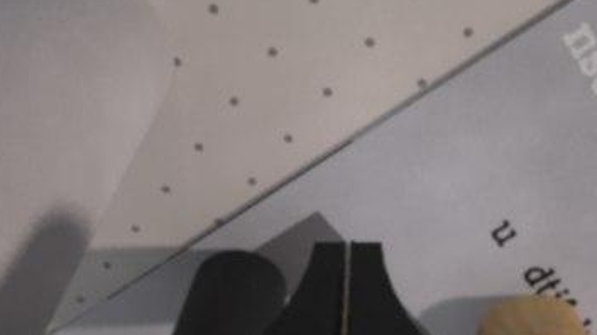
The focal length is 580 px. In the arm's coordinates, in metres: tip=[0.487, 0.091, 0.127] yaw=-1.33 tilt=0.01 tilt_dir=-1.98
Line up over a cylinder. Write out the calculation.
Cylinder: pixel (217, 324)
Spot straight below the gripper: (351, 144)
Gap right in the picture ~ -0.040 m
Gap up in the picture ~ -0.041 m
Picture right, in the arm's axes = (cos(yaw), sin(yaw)) = (cos(-1.33), sin(-1.33)) = (0.238, -0.971)
Picture up, in the arm's axes = (-sin(yaw), cos(yaw)) = (0.971, 0.238)
Move = gap right * picture right + gap up * picture up = -0.040 * (0.238, -0.971) + (-0.041) * (0.971, 0.238) = (-0.049, 0.029) m
Goal = tip + move = (0.487, 0.091) + (-0.049, 0.029) = (0.438, 0.120) m
Distance to move = sqrt((-0.049)**2 + 0.029**2) = 0.057 m
Lined up before the move (within 0.02 m)? 0.057 >= 0.02, so no
